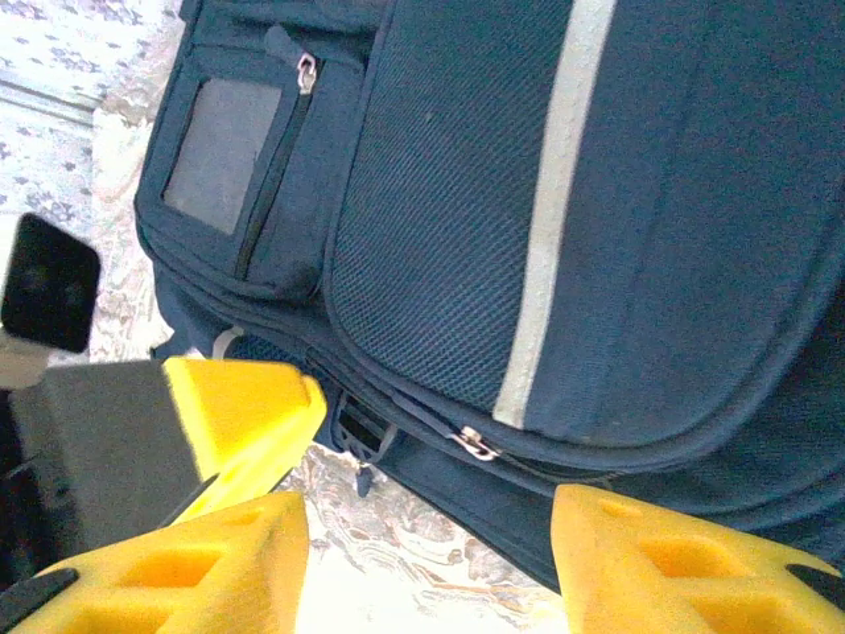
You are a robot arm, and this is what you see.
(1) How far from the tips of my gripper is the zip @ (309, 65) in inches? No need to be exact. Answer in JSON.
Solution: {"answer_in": 8}
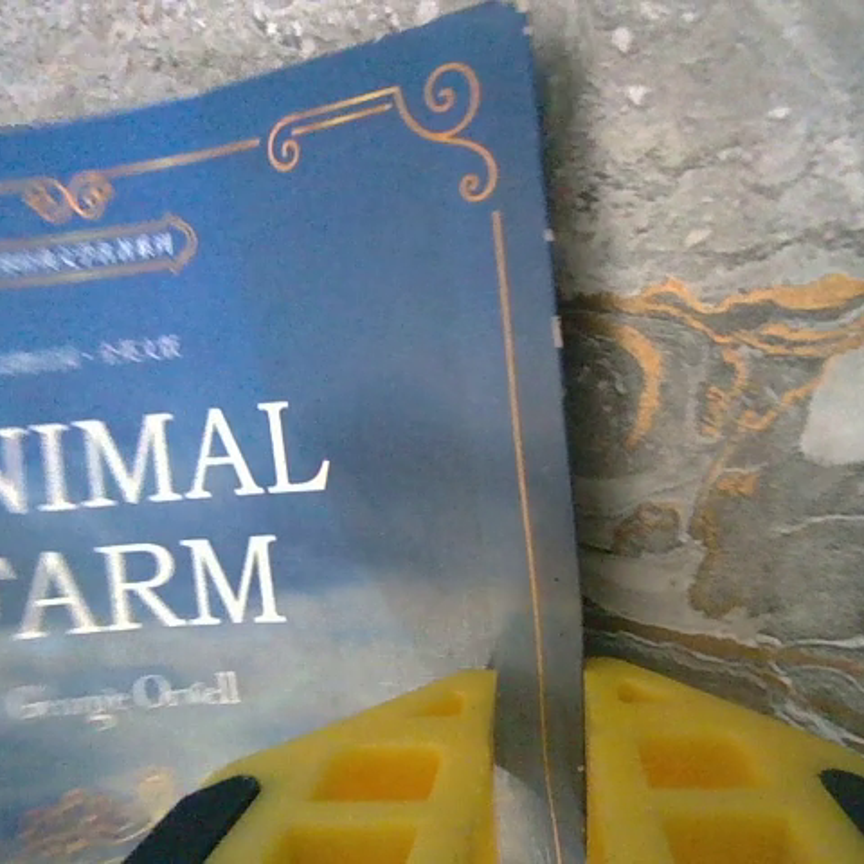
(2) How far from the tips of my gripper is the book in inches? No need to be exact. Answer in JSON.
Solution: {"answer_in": 2}
